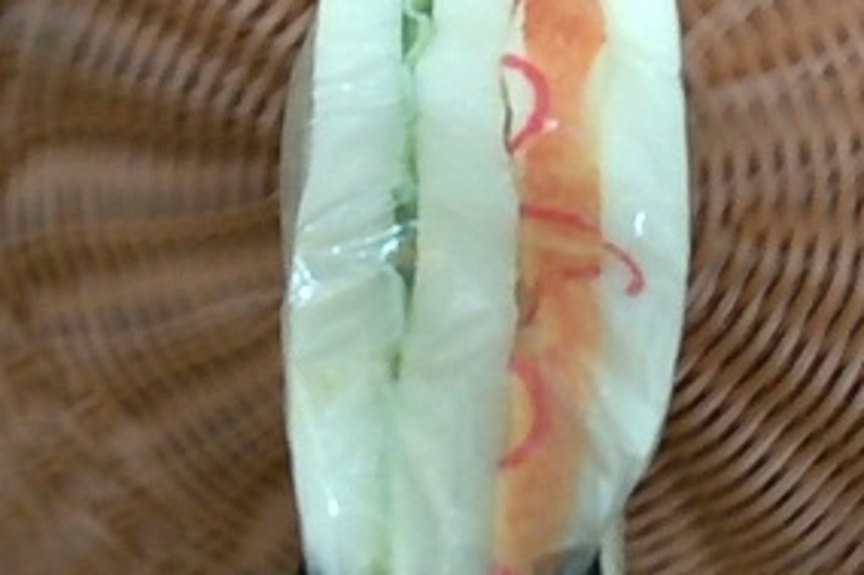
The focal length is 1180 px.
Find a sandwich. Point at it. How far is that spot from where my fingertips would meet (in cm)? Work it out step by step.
Where the fingertips would meet: pixel (471, 533), depth ≈ 16.3 cm
Sandwich: pixel (491, 232), depth ≈ 14.7 cm
Forward = object depth − fingertip depth = 14.7 − 16.3 = -1.6 cm
Right of the fingertips ≈ 0.4 cm
Down from the fingertips ≈ -4.3 cm
Distance = √(forward² + right² + down²) = √((-1.6)² + 0.4² + (-4.3)²) = 4.6 cm
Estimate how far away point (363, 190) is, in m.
0.150
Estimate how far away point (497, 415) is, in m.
0.139
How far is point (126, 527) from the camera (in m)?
0.249
